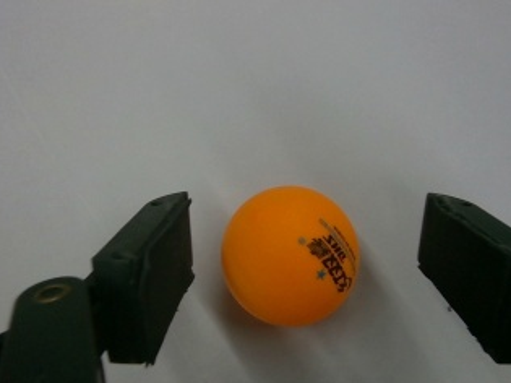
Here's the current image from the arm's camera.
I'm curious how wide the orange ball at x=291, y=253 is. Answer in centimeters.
Approx. 3.7 cm.
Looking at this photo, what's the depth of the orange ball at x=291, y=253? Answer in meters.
Approx. 0.085 m.
